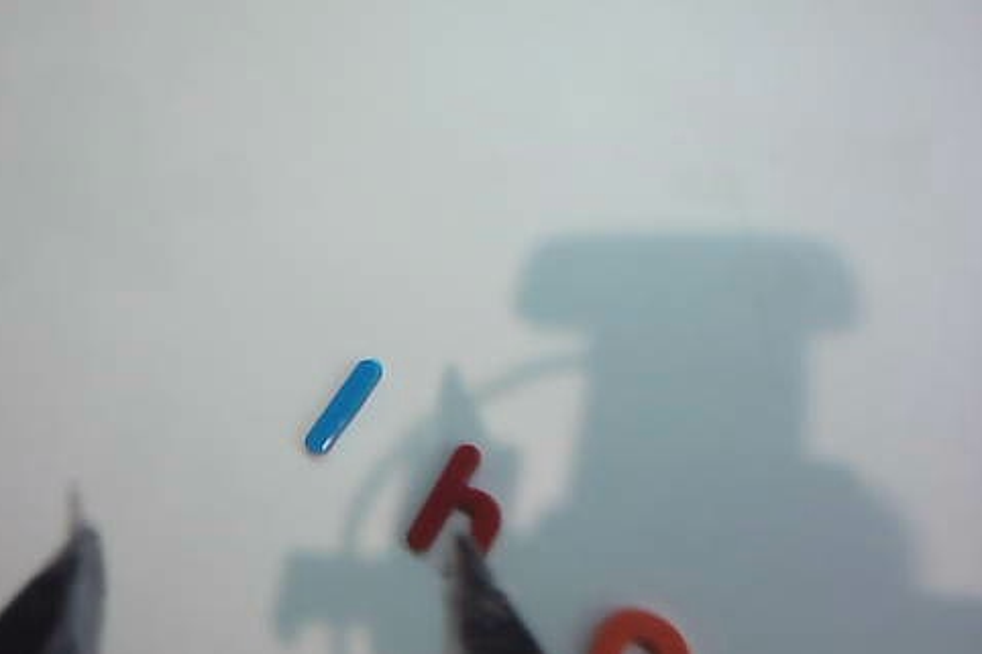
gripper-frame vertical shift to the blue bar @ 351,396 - down by 12 centimeters
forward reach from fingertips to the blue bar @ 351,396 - 14 centimeters
